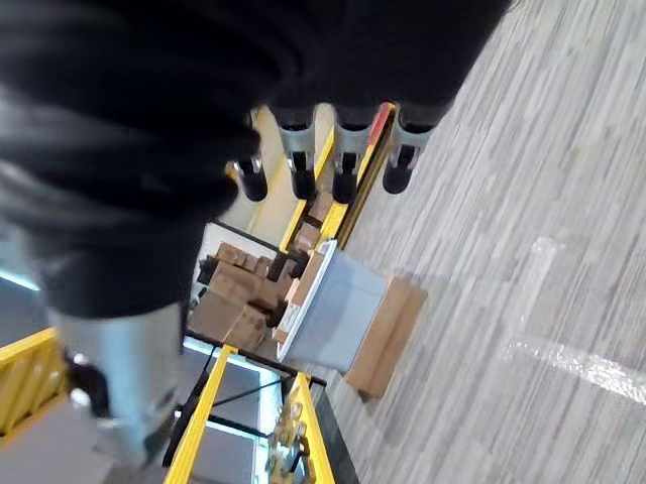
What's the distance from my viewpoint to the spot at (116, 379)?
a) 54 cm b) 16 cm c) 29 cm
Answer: b) 16 cm
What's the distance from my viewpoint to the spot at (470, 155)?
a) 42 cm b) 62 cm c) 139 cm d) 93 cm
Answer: c) 139 cm
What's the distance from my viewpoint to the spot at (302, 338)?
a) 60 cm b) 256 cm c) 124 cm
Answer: c) 124 cm
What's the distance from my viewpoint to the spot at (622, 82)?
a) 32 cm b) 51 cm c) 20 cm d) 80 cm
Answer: d) 80 cm
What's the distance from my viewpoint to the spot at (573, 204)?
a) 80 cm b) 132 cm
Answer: a) 80 cm
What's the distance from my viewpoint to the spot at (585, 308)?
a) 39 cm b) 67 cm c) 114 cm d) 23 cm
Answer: b) 67 cm
